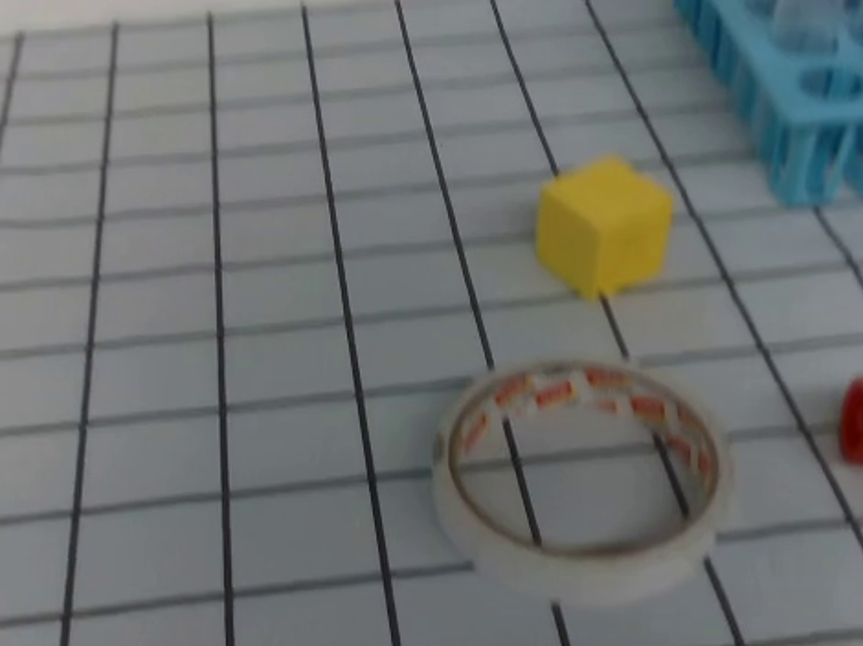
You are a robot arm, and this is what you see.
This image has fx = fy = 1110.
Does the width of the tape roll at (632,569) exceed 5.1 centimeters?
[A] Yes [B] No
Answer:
A
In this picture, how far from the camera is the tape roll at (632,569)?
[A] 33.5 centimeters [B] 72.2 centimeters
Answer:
A
